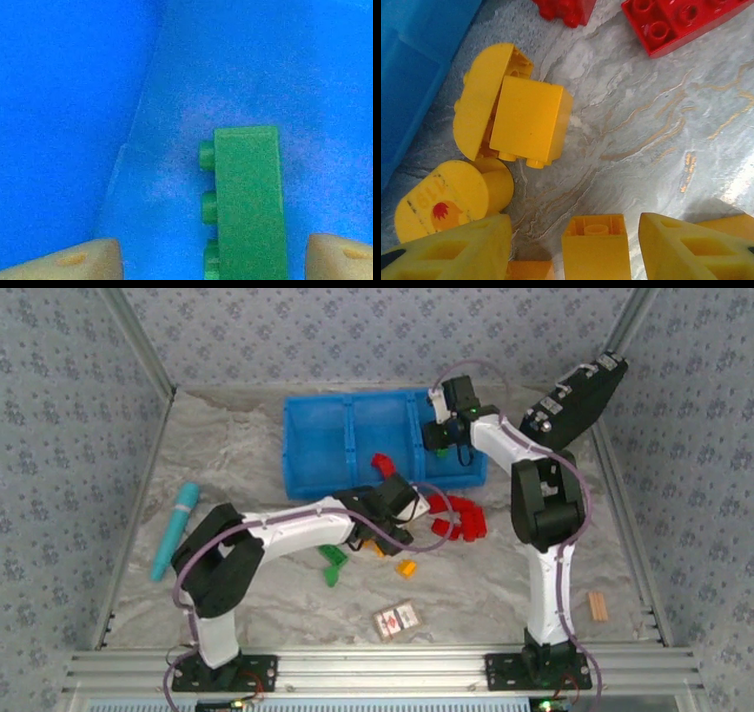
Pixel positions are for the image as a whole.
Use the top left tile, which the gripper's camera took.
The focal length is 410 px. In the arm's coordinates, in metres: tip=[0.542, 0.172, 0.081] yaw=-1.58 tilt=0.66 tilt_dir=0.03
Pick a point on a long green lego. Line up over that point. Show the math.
Long green lego: pixel (248, 236)
Going straight down, the gripper lands at: (217, 243)
Offset right in the picture ≈ 0.009 m
Offset up in the picture ≈ 0.001 m
Picture right, in the arm's axes = (cos(yaw), sin(yaw)) = (cos(-1.58), sin(-1.58)) = (-0.009, -1.000)
Picture up, in the arm's axes = (-sin(yaw), cos(yaw)) = (1.000, -0.009)
Move = offset right · picture right + offset up · picture up = 0.009 · (-0.009, -1.000) + 0.001 · (1.000, -0.009) = (0.001, -0.009) m
New position = tip + move = (0.542, 0.172) + (0.001, -0.009) = (0.543, 0.163) m
Distance to move = √(0.001² + (-0.009)²) = 0.009 m
Lined up before the move (within 0.02 m)? 0.009 < 0.02, so yes
